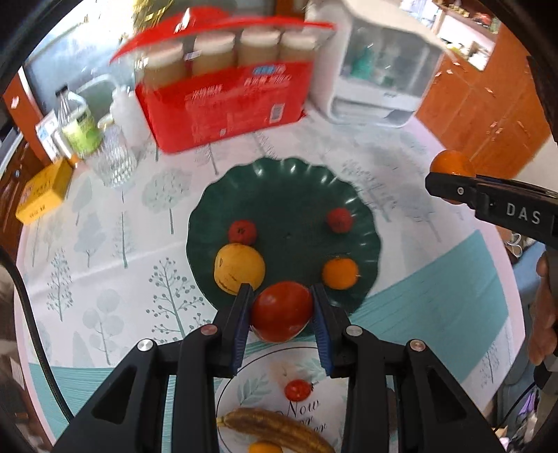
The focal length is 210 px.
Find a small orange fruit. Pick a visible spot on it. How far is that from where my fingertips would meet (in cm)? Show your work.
Where the fingertips would meet: at (277, 292), depth: about 13.1 cm
Small orange fruit: at (340, 273), depth: about 22.2 cm
Ahead = object depth - fingertip depth = 22.2 - 13.1 = 9.1 cm
Right of the fingertips: about 6.7 cm
Down from the fingertips: about 0.5 cm
Distance = sqrt(ahead^2 + right^2 + down^2) = sqrt(9.1^2 + 6.7^2 + 0.5^2) = 11.3 cm
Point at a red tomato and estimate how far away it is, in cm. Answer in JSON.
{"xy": [281, 310], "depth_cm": 9.9}
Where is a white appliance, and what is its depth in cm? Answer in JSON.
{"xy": [375, 69], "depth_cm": 29.1}
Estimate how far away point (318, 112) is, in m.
0.41
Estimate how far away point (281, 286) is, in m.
0.11
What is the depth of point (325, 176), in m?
0.30
